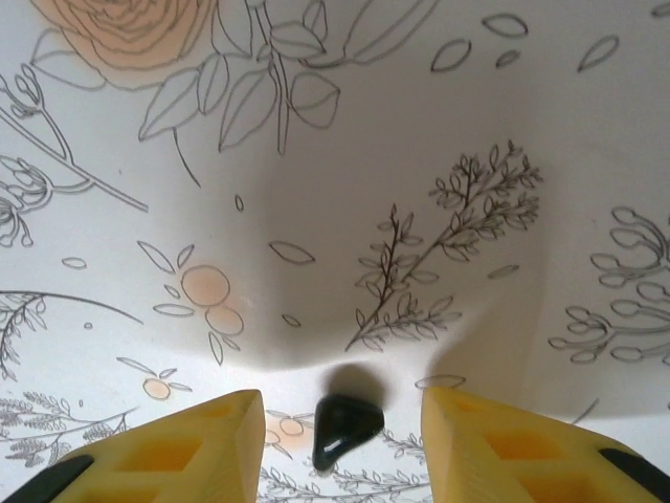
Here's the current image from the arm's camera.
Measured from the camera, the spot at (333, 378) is 10.0 centimeters away.
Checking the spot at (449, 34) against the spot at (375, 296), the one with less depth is the spot at (449, 34).
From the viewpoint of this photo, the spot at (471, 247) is 7.8 centimeters away.
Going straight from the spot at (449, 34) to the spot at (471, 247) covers 3.7 centimeters.
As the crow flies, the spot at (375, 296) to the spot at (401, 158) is 3.0 centimeters.
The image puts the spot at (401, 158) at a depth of 7.4 centimeters.
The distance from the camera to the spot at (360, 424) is 9.5 centimeters.
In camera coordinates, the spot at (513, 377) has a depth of 8.9 centimeters.
